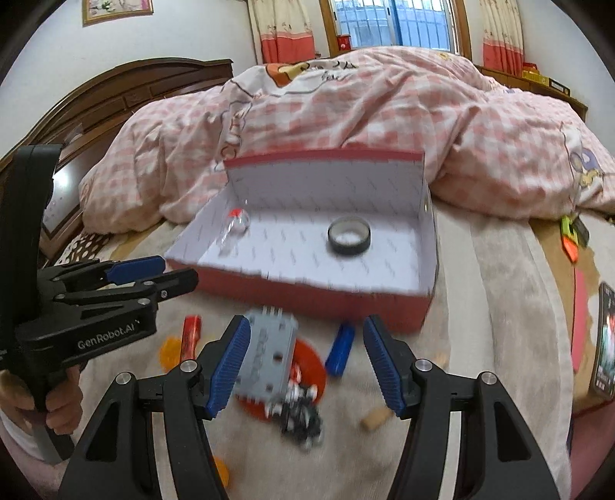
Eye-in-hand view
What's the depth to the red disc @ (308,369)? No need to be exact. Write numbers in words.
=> sixteen centimetres
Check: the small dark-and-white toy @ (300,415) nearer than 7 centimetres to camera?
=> no
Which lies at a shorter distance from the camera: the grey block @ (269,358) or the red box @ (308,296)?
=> the grey block
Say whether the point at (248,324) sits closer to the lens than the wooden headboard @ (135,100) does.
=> yes
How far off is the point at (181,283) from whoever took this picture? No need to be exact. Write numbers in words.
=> fifteen centimetres
